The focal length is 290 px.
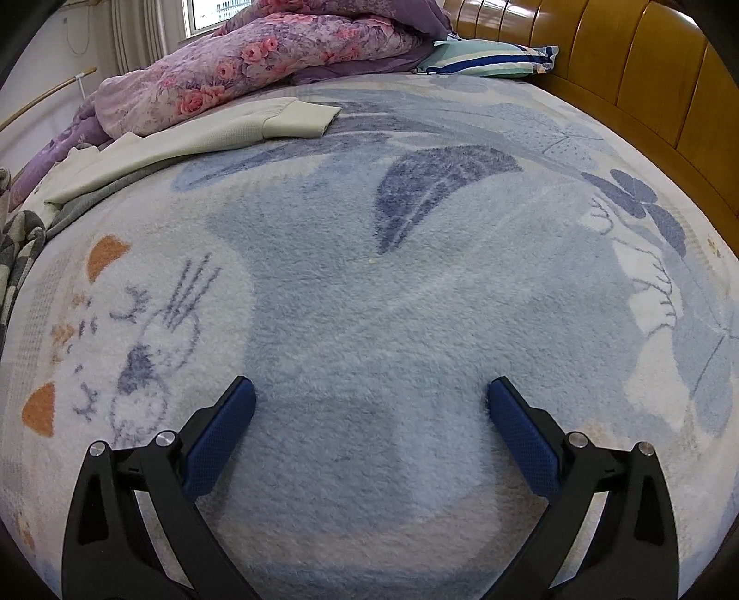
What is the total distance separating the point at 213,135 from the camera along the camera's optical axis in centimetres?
24.2

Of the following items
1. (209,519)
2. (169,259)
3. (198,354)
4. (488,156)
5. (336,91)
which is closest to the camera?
(209,519)

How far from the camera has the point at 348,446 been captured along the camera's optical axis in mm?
93

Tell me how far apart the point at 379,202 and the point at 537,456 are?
0.158 m

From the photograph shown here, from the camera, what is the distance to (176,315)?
0.426ft

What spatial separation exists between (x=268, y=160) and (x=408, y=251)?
167 mm

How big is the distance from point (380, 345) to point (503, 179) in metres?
0.162

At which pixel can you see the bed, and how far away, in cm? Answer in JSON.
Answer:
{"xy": [462, 323], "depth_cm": 11.9}

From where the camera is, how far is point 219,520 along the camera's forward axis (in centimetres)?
7.4

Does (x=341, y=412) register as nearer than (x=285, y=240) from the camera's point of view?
Yes

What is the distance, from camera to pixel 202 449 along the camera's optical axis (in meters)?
0.065

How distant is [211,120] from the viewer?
26.5 centimetres

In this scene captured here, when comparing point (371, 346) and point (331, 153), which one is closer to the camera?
point (371, 346)

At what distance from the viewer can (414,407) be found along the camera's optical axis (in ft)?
0.330

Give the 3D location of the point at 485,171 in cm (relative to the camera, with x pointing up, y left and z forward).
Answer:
(10.0, -9.0, 19.1)

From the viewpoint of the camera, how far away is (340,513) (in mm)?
78

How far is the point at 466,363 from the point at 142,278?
0.200 metres

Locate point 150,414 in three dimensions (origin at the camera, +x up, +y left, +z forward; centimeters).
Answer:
(-5.4, 10.4, 9.8)
